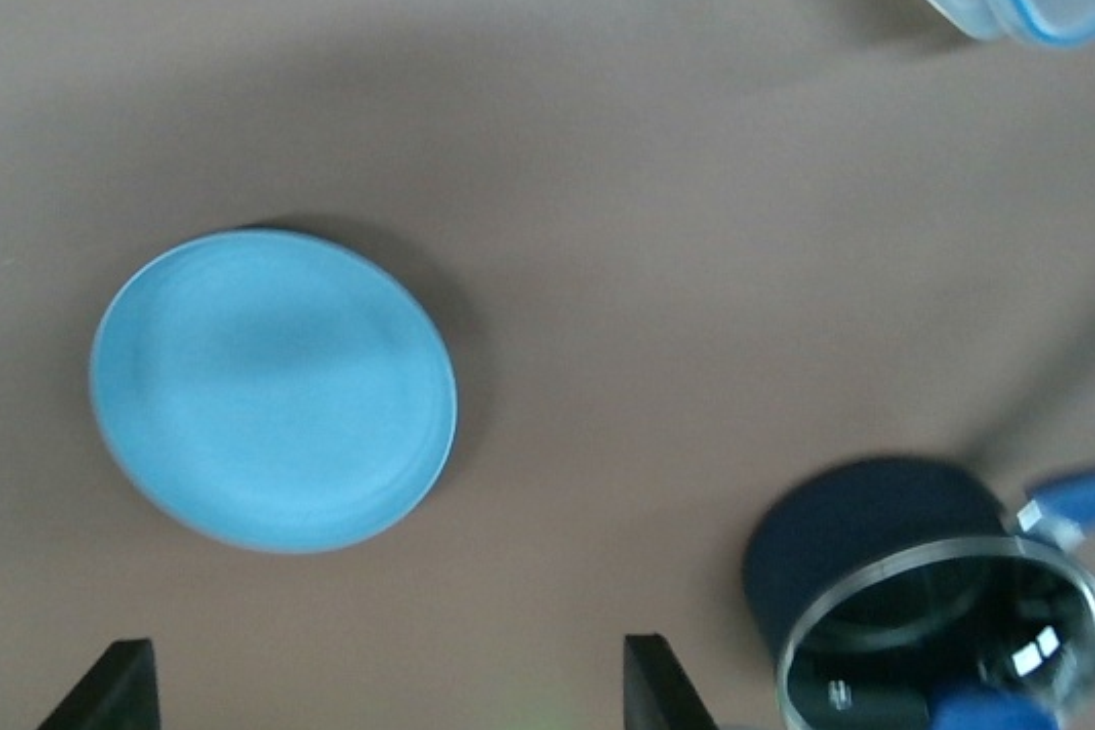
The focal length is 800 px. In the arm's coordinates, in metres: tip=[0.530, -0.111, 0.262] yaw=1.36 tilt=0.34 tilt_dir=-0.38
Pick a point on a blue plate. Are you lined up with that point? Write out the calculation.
Blue plate: at (273, 388)
Spot straight below the gripper: (450, 240)
Gap right in the picture ≈ -0.101 m
Gap up in the picture ≈ -0.086 m
Picture right, in the arm's axes = (cos(yaw), sin(yaw)) = (cos(1.36), sin(1.36)) = (0.209, 0.978)
Picture up, in the arm's axes = (-sin(yaw), cos(yaw)) = (-0.978, 0.209)
Move = gap right × picture right + gap up × picture up = -0.101 × (0.209, 0.978) + (-0.086) × (-0.978, 0.209) = (0.063, -0.117) m
Goal = tip + move = (0.530, -0.111) + (0.063, -0.117) = (0.593, -0.228) m
Distance to move = √(0.063² + (-0.117)²) = 0.133 m
Lined up (within 0.02 m)? 0.133 ≥ 0.02, so no
